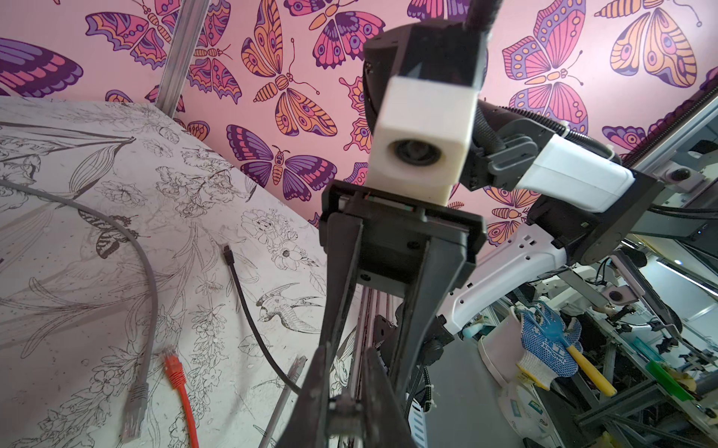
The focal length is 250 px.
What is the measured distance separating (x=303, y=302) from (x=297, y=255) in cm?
12.0

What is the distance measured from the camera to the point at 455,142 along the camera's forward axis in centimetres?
7.9

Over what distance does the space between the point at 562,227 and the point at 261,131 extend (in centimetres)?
67.3

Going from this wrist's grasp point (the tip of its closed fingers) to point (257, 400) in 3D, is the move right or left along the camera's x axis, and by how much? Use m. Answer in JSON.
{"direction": "left", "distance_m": 0.106}

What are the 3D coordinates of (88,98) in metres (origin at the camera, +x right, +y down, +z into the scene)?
(-0.540, -0.239, 0.530)

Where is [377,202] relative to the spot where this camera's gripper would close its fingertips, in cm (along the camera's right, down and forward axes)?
(2.1, -6.0, 6.2)

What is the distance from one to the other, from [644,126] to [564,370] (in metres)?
0.516

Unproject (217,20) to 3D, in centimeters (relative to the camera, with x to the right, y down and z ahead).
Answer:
(-31.3, -45.8, 62.2)

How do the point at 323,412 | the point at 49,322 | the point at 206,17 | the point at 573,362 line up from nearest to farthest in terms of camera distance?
the point at 323,412, the point at 49,322, the point at 573,362, the point at 206,17

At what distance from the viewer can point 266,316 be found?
0.402 m

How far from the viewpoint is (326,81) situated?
2.033 feet

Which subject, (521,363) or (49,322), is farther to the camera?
(521,363)

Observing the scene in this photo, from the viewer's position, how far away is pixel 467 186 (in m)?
0.223

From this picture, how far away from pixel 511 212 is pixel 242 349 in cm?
67.3

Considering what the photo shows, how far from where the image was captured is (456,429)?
0.458 meters

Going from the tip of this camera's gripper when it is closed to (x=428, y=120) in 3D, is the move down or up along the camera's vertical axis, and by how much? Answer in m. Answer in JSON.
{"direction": "up", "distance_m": 0.080}

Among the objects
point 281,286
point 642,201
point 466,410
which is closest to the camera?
point 642,201

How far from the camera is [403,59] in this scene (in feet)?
0.287

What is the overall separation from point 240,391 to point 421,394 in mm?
331

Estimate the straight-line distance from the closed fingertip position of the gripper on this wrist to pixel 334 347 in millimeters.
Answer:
33

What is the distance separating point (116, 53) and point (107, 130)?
0.170 metres

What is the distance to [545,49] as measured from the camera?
0.519 m

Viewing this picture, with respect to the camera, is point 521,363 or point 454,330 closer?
point 454,330

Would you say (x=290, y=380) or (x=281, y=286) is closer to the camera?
(x=290, y=380)

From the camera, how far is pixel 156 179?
0.476 meters

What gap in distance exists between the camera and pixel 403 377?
115mm

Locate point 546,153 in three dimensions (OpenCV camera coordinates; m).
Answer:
(0.190, -0.057, 0.237)
